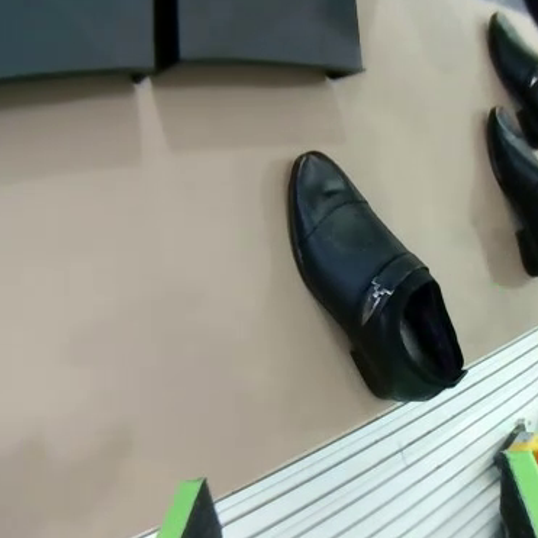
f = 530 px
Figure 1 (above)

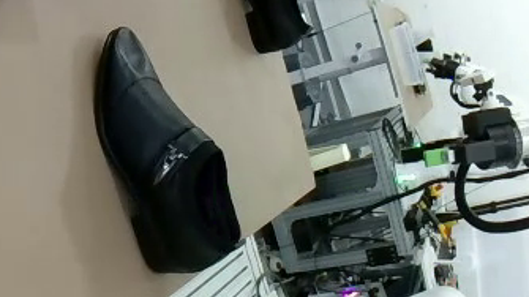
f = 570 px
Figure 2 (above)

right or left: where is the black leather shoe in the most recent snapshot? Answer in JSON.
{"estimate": "left"}

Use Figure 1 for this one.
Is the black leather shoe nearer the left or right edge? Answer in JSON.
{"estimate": "right"}

